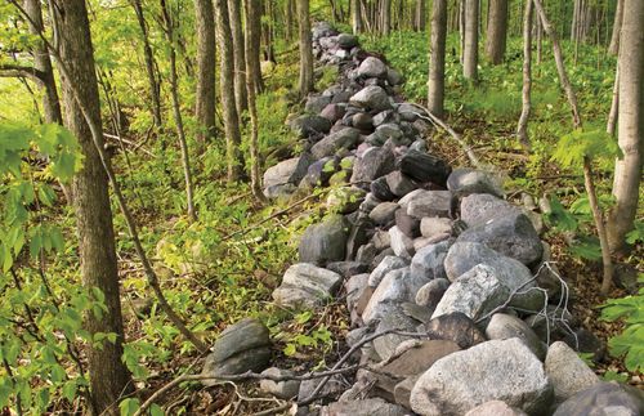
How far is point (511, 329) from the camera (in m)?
3.275
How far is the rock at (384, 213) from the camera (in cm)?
586.3
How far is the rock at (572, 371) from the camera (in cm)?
285.7
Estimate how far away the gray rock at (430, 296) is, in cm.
399.2
